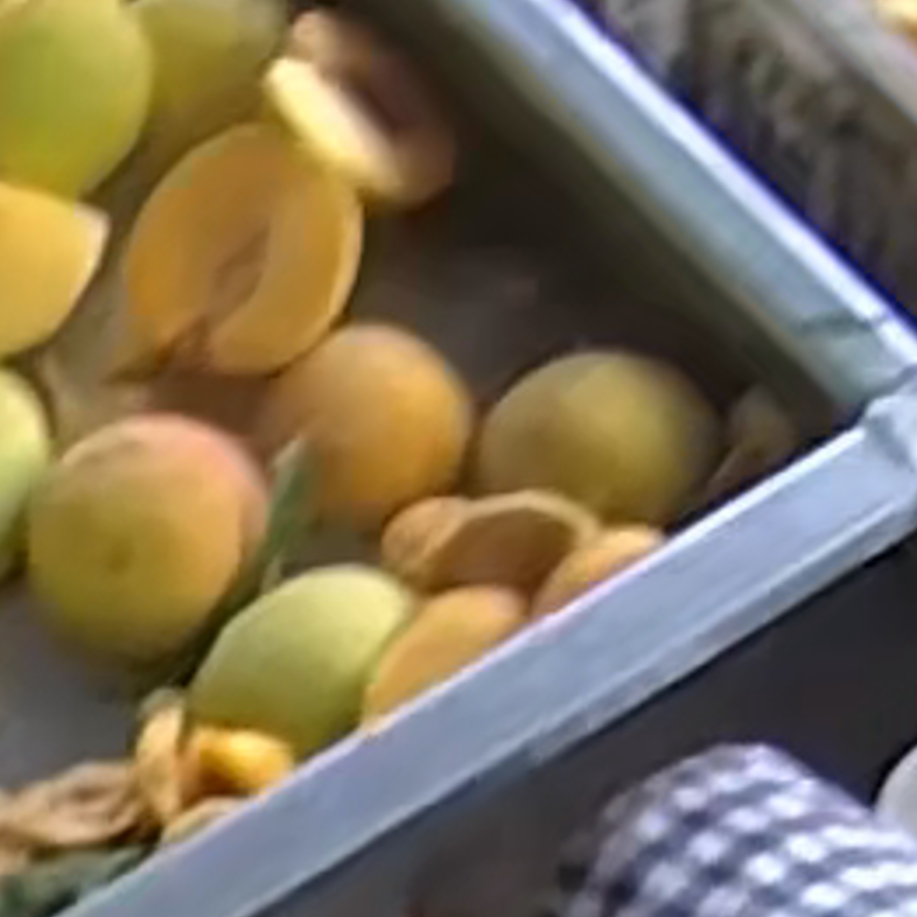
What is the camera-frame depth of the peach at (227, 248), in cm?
60.0
